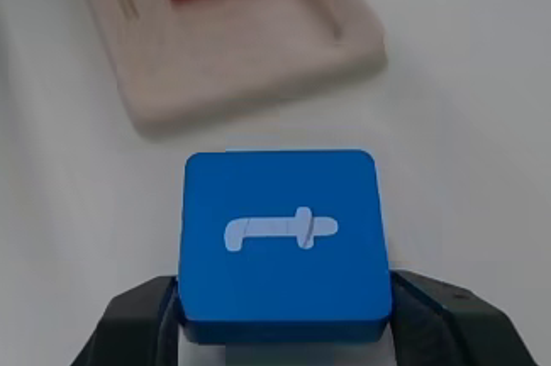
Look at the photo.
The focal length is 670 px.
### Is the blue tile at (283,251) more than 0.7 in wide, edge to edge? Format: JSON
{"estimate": true}

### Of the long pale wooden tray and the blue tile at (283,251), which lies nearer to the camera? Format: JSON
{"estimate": "blue tile"}

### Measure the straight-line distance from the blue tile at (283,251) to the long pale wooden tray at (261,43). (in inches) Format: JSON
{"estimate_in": 3.2}

